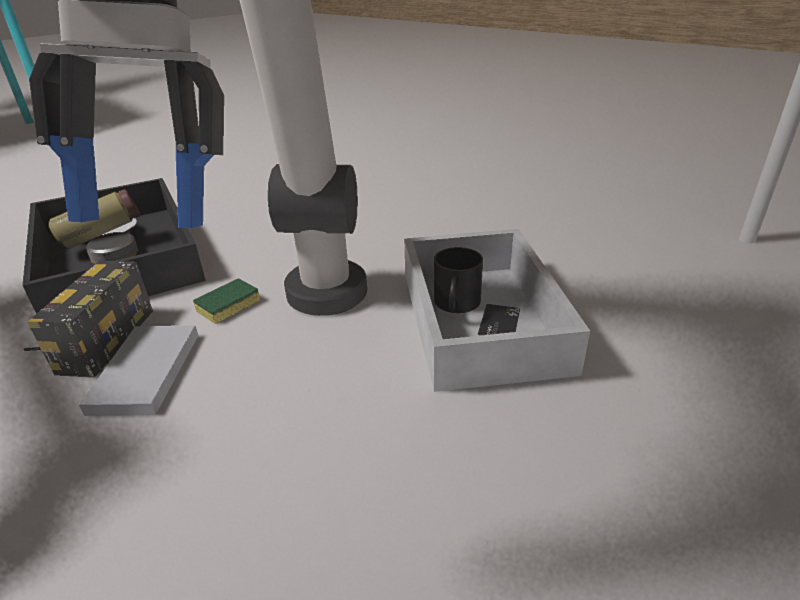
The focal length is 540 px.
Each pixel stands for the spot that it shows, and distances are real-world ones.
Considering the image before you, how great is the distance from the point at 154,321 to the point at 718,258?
98.1cm

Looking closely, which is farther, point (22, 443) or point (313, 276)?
point (313, 276)

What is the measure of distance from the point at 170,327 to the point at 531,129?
1285 mm

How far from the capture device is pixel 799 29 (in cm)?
253.8

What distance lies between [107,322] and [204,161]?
0.519 meters

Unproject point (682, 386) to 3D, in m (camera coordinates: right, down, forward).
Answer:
(0.367, 0.112, 0.697)

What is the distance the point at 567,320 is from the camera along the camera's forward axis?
0.717m

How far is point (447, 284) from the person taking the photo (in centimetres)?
82.4

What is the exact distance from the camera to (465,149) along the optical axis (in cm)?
153.4

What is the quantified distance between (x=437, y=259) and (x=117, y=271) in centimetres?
48.9

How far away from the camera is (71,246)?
3.364 feet

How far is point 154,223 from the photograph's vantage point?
117.4 cm

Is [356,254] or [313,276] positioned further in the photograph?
[356,254]

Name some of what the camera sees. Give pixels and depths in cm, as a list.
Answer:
- card (499, 320): 82.6 cm
- box (140, 372): 72.6 cm

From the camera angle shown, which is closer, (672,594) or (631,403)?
(672,594)

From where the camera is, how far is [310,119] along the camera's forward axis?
0.693m

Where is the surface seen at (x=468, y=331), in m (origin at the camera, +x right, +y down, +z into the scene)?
(0.103, 0.047, 0.807)

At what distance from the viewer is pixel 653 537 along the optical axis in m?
0.523
